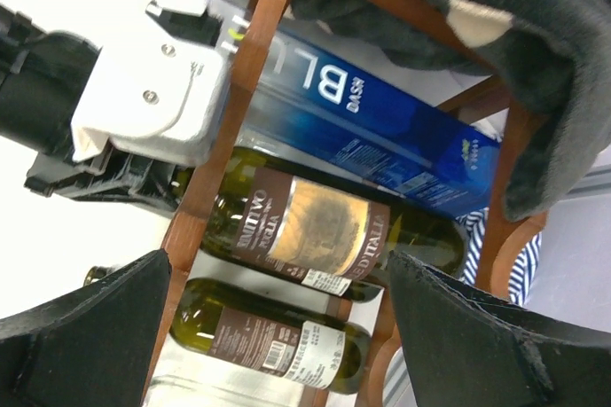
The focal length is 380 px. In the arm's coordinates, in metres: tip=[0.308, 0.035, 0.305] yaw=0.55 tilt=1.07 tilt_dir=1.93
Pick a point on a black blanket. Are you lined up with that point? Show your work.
Black blanket: at (571, 49)
Where the gripper would land if lowered vertically: (194, 265)
Offset right in the image ≈ 0.141 m
Offset up in the image ≈ 0.101 m
Image right, in the arm's axes = (cos(yaw), sin(yaw)) = (cos(0.55), sin(0.55)) = (0.853, 0.523)
Image up, in the arm's axes = (-sin(yaw), cos(yaw)) = (-0.523, 0.853)
Move = offset right * image right + offset up * image up = 0.141 * (0.853, 0.523) + 0.101 * (-0.523, 0.853) = (0.067, 0.160) m
New position = tip + move = (0.308, 0.035) + (0.067, 0.160) = (0.375, 0.195) m
Distance to move = sqrt(0.067^2 + 0.160^2) = 0.173 m
Lined up (within 0.02 m)? 0.173 >= 0.02, so no
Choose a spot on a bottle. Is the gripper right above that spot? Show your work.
Bottle: at (284, 340)
Where the gripper would land if lowered vertically: (194, 265)
Offset right in the image ≈ 0.079 m
Offset up in the image ≈ -0.072 m
Image right, in the arm's axes = (cos(yaw), sin(yaw)) = (cos(0.55), sin(0.55)) = (0.853, 0.523)
Image up, in the arm's axes = (-sin(yaw), cos(yaw)) = (-0.523, 0.853)
Move = offset right * image right + offset up * image up = 0.079 * (0.853, 0.523) + (-0.072) * (-0.523, 0.853) = (0.105, -0.020) m
New position = tip + move = (0.308, 0.035) + (0.105, -0.020) = (0.413, 0.015) m
Distance to move = sqrt(0.105^2 + (-0.020)^2) = 0.107 m
Lined up (within 0.02 m)? 0.107 >= 0.02, so no
